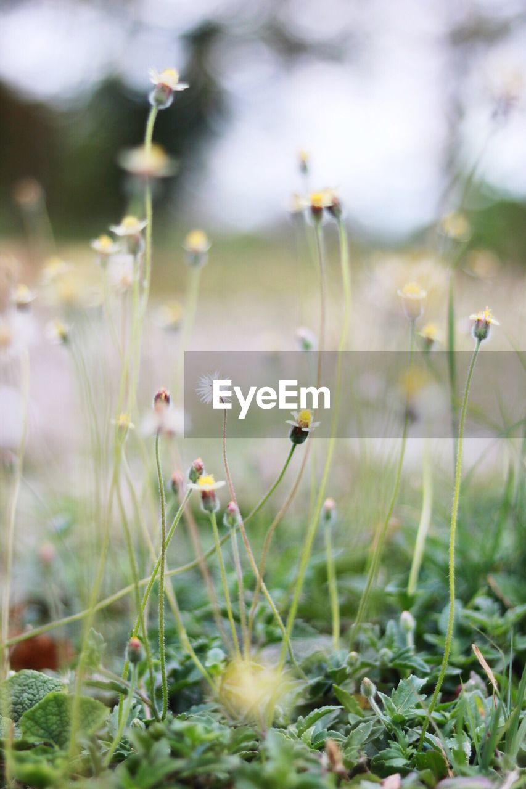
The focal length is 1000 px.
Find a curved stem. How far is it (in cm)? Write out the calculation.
Position in the image: (450, 558)
Edge pixels: (419, 747), (478, 340)
Size in pixels = sqrt((478 - 419)^2 + (747 - 340)^2) = 411 px
Actual size: about 15.1 cm
Depth = focal length * actual size / size in pixels = 1000 * 15.1 / 411 = 36.7 cm
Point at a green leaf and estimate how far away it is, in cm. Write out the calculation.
Position in the image: (60, 719)
Edge pixels: (20, 727), (106, 709)
Size in pixels = sqrt((106 - 20)^2 + (727 - 709)^2) = 88 px
Actual size: about 3.2 cm
Depth = focal length * actual size / size in pixels = 1000 * 3.2 / 88 = 36.4 cm
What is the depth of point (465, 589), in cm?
50.8
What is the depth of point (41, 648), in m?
0.50
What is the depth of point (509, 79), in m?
0.48
